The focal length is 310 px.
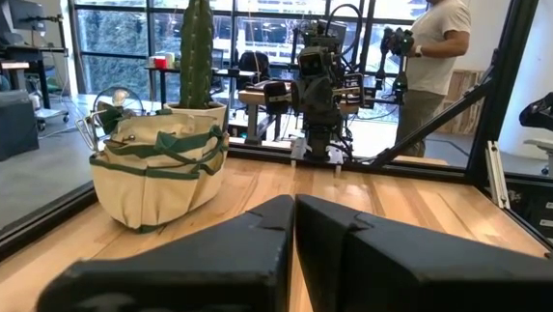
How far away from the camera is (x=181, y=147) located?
1.496 ft

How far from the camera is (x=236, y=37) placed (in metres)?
4.678

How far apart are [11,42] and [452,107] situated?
4.424 metres

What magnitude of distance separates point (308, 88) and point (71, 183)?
2591 mm

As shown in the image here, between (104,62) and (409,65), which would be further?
(104,62)

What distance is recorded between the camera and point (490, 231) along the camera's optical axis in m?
0.532

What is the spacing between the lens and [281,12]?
4.551 metres

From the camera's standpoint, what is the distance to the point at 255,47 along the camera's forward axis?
469.8 cm

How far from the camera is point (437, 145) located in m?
4.419

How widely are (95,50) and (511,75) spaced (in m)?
5.524

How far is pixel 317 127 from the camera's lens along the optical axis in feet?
2.442

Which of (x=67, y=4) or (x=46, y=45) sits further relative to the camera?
(x=67, y=4)

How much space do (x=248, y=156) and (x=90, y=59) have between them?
518.4 centimetres

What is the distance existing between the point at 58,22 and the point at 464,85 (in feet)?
18.965

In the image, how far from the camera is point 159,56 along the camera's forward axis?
442.8 cm

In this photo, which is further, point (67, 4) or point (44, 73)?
point (67, 4)

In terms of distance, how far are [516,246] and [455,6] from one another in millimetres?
2164

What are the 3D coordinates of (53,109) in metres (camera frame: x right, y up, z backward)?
(-2.996, 0.622, -4.054)

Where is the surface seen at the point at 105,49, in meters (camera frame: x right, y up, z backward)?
(-2.683, 1.666, -4.775)

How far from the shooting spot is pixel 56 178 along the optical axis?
8.264ft

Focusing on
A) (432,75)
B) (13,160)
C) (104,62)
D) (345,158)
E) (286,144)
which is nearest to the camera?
(345,158)

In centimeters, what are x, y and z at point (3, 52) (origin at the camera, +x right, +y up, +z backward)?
(-285.4, 107.9, -312.8)

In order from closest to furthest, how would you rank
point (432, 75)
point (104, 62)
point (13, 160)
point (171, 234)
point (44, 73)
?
point (171, 234) < point (432, 75) < point (13, 160) < point (44, 73) < point (104, 62)
